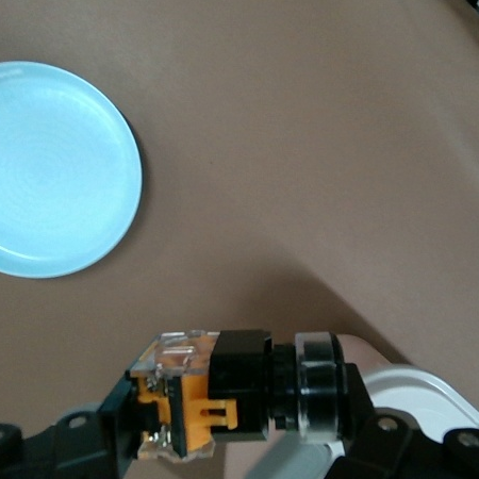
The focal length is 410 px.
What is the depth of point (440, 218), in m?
0.432
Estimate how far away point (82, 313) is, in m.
0.398
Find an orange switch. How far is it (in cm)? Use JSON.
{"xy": [201, 393], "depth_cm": 12.3}
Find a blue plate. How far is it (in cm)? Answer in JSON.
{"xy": [29, 169], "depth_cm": 36.8}
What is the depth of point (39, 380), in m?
0.402
